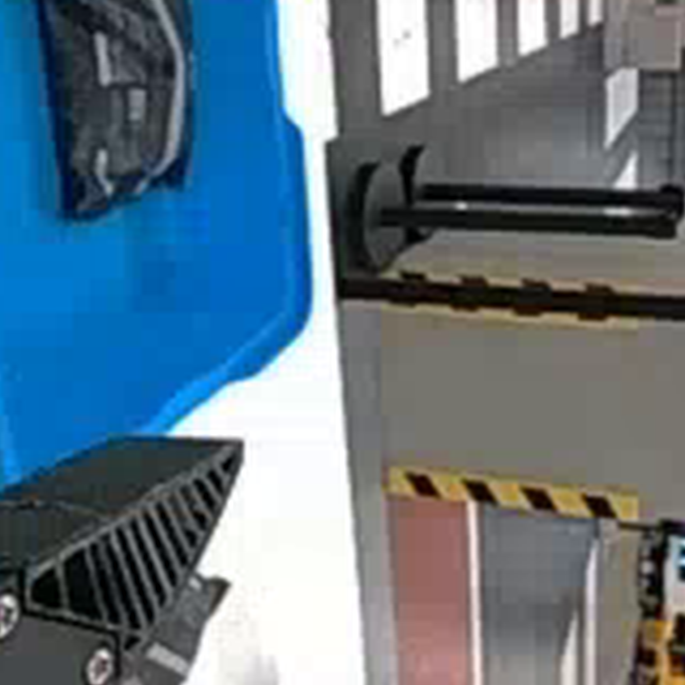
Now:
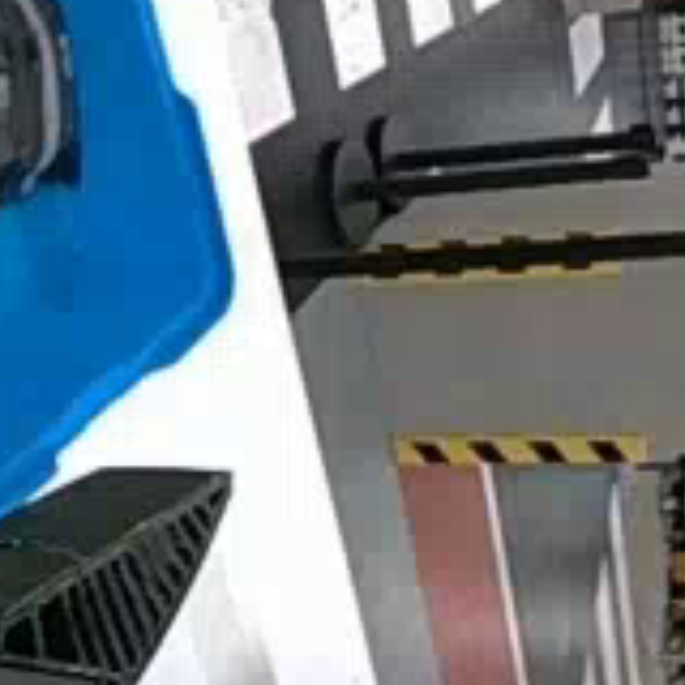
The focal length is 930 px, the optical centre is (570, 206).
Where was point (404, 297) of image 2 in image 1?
[418, 327]
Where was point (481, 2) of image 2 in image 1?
[526, 44]
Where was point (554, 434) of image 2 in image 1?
[549, 482]
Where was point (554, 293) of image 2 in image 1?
[567, 341]
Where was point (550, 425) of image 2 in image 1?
[547, 473]
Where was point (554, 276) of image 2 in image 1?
[569, 324]
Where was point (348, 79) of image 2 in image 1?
[392, 105]
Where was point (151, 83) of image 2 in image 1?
[267, 105]
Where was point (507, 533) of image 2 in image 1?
[484, 576]
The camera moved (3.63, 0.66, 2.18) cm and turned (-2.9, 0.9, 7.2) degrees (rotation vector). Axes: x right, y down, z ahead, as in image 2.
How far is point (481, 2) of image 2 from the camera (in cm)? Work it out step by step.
Match in image 1: (526, 44)
Lens distortion: small
Without the rotation = (526, 44) rotated by (2.9, -0.9, -7.2) degrees = (488, 3)
Shift in x = 488 - 481 = 7 px, too small to triangulate
Depth ≈ 435.9 cm
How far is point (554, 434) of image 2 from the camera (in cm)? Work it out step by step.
Match in image 1: (549, 482)
Lens distortion: small
Without the rotation = (549, 482) rotated by (2.9, -0.9, -7.2) degrees = (566, 433)
Shift in x = 566 - 554 = 12 px
Pixels from centre = 566 - 570 = -4 px
Depth = (focal length × move right - pixels from centre × move ahead) / shift = (930 × 3.63 - (-4) × 2.18) / 12 = (3375.9 - (-8.72)) / 12 = 3384.62 / 12 = 282.1 cm
